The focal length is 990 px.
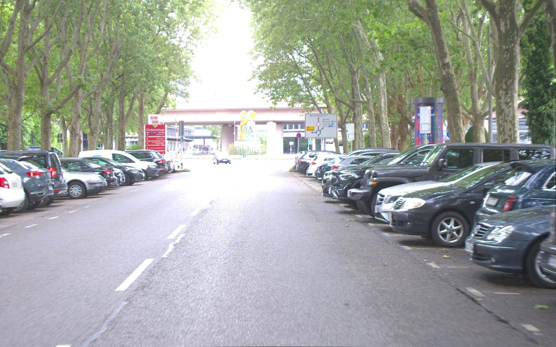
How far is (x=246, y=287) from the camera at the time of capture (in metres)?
11.4

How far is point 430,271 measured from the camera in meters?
13.2

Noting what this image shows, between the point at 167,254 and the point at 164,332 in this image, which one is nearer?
the point at 164,332

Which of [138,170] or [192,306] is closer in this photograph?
[192,306]

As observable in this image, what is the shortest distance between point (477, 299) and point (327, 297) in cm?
162

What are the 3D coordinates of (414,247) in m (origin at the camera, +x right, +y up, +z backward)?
(2.31, -1.29, -16.57)

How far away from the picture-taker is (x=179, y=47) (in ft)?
253

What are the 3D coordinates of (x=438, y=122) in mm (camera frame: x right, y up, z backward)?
(7514, 2203, -45827)

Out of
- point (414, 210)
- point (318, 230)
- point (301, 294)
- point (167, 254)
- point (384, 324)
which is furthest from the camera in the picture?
point (318, 230)

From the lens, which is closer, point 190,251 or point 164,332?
point 164,332

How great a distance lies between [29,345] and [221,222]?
13.4 m

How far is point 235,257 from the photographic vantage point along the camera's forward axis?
14.6 metres

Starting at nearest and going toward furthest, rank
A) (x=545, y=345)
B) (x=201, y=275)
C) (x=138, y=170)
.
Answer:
(x=545, y=345)
(x=201, y=275)
(x=138, y=170)

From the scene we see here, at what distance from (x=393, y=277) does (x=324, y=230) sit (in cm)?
704

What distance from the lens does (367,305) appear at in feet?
33.2

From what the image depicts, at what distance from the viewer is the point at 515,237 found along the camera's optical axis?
11733 millimetres

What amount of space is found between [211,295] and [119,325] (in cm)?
201

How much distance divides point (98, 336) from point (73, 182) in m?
24.6

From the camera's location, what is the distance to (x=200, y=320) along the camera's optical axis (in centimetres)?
914

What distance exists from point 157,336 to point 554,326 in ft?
12.1

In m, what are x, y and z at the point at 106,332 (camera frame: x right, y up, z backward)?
(-1.45, -1.39, -8.51)

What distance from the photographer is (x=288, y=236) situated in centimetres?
1833

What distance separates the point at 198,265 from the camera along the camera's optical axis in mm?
13556
